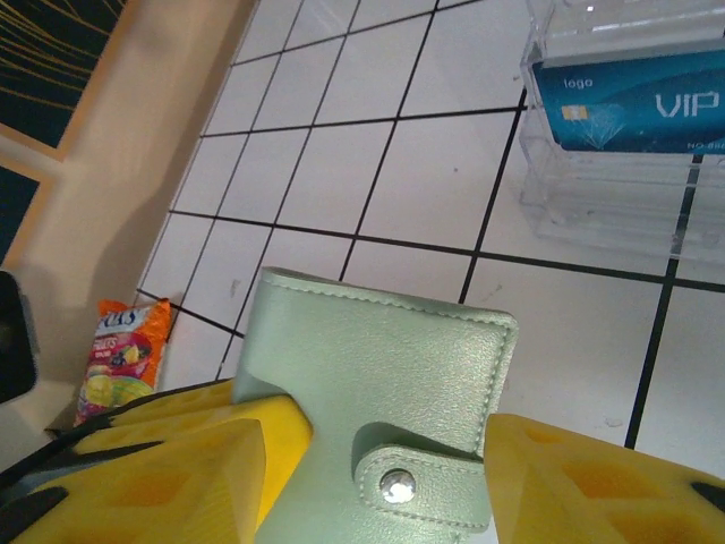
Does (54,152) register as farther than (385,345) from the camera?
Yes

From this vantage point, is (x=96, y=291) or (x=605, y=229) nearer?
(x=605, y=229)

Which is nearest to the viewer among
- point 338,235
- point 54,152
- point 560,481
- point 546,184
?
point 560,481

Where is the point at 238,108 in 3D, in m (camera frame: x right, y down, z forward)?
(-0.142, -0.194, 0.512)

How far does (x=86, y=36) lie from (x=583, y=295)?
0.596 meters

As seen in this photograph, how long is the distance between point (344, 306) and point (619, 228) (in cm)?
17.6

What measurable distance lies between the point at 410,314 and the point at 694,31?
0.802ft

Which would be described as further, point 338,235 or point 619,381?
point 338,235

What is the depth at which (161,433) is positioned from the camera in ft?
0.386

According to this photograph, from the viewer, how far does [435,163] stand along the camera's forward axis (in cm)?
31.1

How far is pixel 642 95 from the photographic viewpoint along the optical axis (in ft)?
0.591

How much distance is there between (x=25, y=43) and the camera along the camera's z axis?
47.7 centimetres

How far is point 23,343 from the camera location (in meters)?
0.152

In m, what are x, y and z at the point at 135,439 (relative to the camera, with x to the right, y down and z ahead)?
(-0.060, 0.043, 0.118)

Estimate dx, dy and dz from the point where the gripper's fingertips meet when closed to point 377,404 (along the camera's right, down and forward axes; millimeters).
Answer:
(2, -1, 26)

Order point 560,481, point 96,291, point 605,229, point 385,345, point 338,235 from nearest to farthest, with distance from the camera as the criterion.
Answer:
point 560,481, point 385,345, point 605,229, point 338,235, point 96,291

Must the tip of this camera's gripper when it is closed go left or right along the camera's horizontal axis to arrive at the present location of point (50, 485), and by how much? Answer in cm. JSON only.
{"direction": "left", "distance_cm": 4.9}

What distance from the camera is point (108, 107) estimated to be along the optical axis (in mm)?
542

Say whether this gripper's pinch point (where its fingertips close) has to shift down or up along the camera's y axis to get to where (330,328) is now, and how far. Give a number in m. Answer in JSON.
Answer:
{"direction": "up", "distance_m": 0.021}

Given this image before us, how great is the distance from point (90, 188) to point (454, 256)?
0.481 meters

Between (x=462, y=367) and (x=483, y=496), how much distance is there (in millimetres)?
34

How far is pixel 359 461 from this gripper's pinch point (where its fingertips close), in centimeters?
3.0

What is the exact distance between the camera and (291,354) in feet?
0.396

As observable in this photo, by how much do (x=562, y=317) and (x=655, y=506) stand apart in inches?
7.22

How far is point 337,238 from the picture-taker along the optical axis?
34.7cm

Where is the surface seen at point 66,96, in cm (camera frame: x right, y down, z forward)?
(-34.1, -20.7, 51.0)

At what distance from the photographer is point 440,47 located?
34.5 cm
